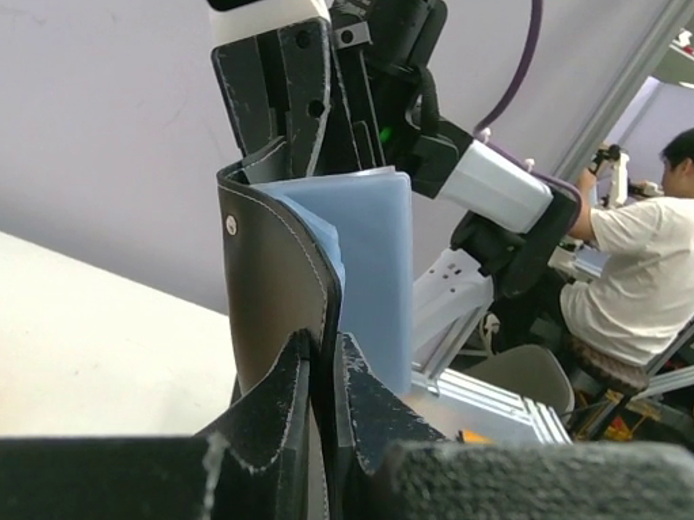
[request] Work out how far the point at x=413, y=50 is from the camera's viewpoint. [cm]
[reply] About 33.8cm.
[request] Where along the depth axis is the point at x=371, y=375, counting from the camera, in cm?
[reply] The camera is 10.7cm from the point at x=371, y=375.
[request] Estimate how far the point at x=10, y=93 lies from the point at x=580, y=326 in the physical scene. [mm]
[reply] Estimated: 1898mm.
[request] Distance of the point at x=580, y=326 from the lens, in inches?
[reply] The camera is 78.3in from the point at x=580, y=326.
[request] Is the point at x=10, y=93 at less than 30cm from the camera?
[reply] no
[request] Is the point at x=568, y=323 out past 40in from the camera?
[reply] yes
